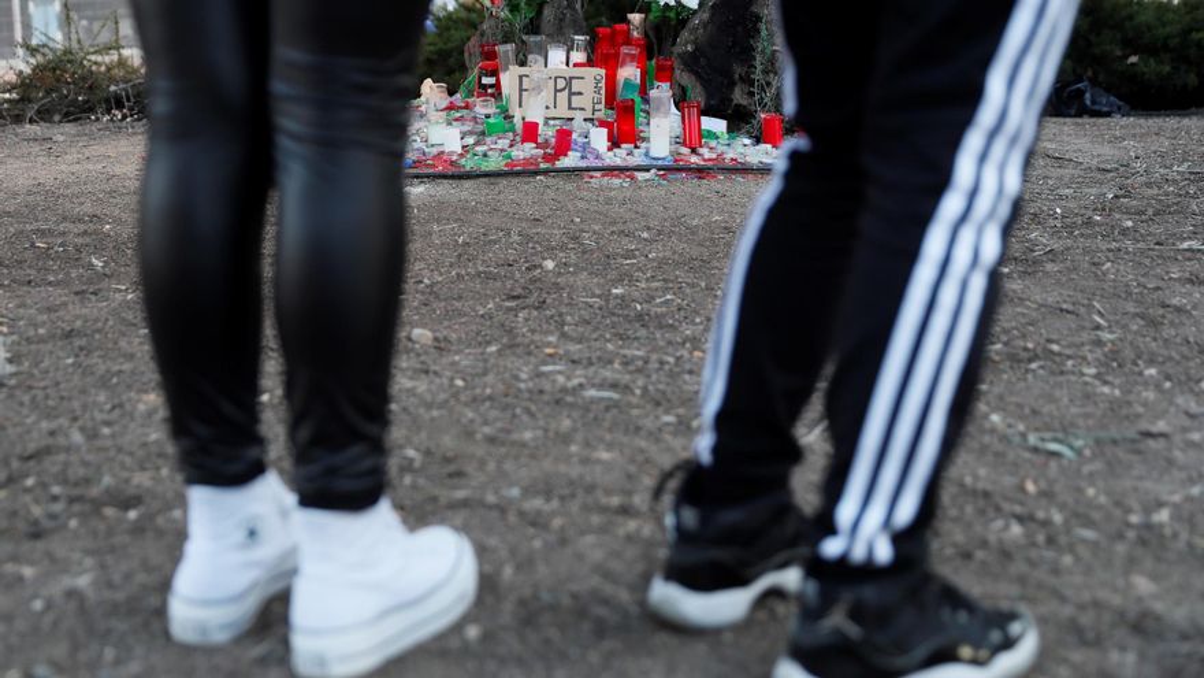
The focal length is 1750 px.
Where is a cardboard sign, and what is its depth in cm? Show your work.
Pixel: (563, 91)
Edges: (504, 86), (605, 95)
Size in pixels = sqrt((605 - 504)^2 + (95 - 86)^2) = 101 px
Physical size ≈ 28.9 cm
Distance from the camera = focal length * physical size / size in pixels = 1750 * 28.9 / 101 = 500.7 cm
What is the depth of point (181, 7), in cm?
146.9
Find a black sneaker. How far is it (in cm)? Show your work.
Pixel: (728, 559)
Edges: (649, 604), (805, 517)
Size in pixels = sqrt((805 - 649)^2 + (604 - 517)^2) = 179 px
Physical size ≈ 16.5 cm
Distance from the camera = focal length * physical size / size in pixels = 1750 * 16.5 / 179 = 161.3 cm
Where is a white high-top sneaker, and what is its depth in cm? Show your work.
Pixel: (231, 559)
Edges: (190, 644), (272, 471)
Size in pixels = sqrt((272 - 190)^2 + (644 - 471)^2) = 191 px
Physical size ≈ 17.4 cm
Distance from the camera = focal length * physical size / size in pixels = 1750 * 17.4 / 191 = 159.4 cm
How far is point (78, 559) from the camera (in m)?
1.749
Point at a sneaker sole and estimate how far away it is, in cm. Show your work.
Pixel: (717, 600)
Edges: (650, 610), (802, 585)
Size in pixels = sqrt((802 - 650)^2 + (610 - 585)^2) = 154 px
Physical size ≈ 14.2 cm
Distance from the camera = focal length * physical size / size in pixels = 1750 * 14.2 / 154 = 161.4 cm
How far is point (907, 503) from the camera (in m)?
1.466
